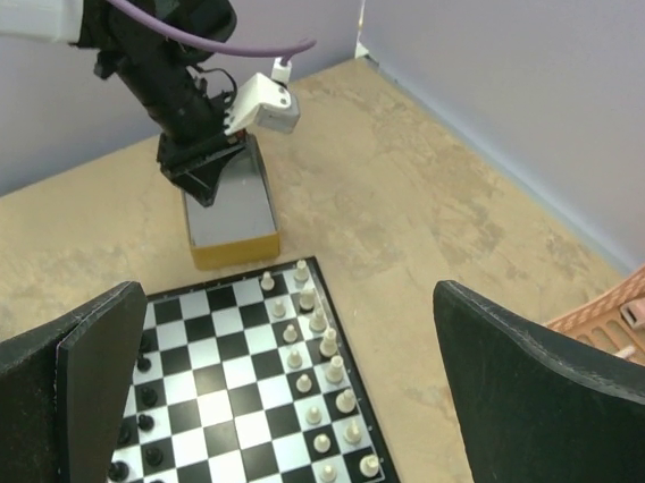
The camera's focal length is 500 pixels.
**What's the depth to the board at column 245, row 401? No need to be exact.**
Approx. 512 millimetres.

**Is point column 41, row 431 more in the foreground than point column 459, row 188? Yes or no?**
Yes.

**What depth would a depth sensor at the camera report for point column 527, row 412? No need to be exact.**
Approx. 93 millimetres.

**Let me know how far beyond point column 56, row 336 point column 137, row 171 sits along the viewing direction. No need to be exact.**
Approx. 621 millimetres.

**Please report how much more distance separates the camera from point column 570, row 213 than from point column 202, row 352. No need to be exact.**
Approx. 163 millimetres.

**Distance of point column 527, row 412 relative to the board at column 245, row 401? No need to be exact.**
Approx. 456 millimetres.

